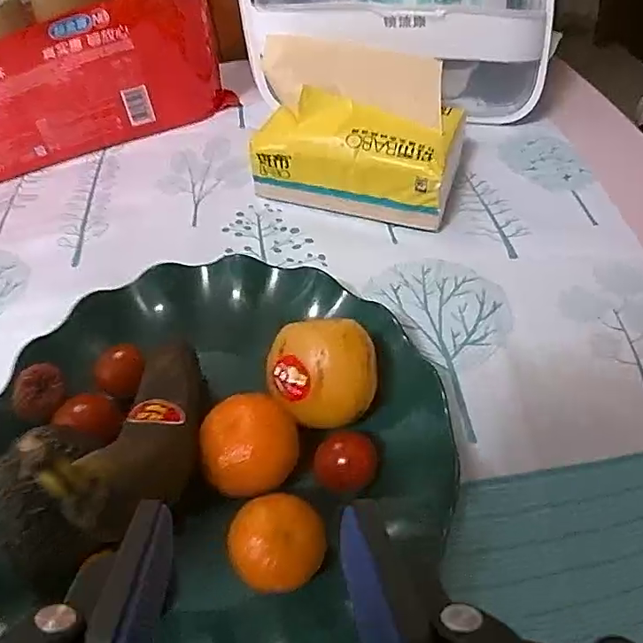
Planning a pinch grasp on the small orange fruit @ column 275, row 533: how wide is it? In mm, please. The small orange fruit @ column 275, row 533: about 38 mm.
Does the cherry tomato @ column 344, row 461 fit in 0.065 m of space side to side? Yes
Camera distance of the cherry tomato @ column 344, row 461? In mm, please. Approximately 225 mm.
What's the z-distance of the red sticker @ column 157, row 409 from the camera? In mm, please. 224 mm from the camera.
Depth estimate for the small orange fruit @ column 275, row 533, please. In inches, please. It's roughly 7.8 in from the lens.
